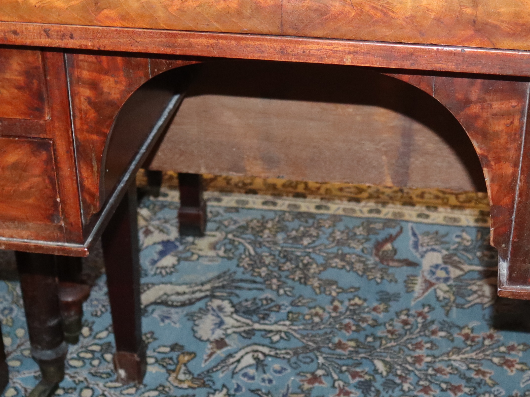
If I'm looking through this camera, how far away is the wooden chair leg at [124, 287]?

1.73 metres

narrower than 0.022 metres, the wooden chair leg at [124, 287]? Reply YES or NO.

NO

